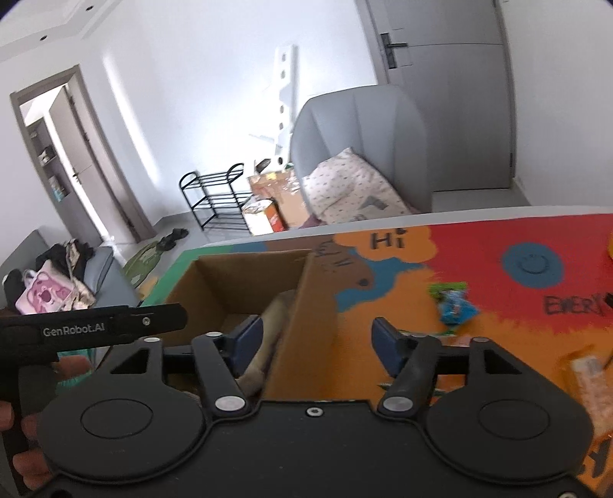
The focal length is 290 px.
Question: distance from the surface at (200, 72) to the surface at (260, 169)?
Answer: As the crow flies, the surface at (200, 72) to the surface at (260, 169) is 0.90 m.

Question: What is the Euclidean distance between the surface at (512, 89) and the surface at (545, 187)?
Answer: The actual distance between the surface at (512, 89) and the surface at (545, 187) is close to 0.67 m.

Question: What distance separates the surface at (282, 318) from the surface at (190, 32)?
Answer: Between the surface at (282, 318) and the surface at (190, 32), the distance is 2.20 m.

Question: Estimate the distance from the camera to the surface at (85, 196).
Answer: The surface at (85, 196) has a depth from the camera of 2.54 m.

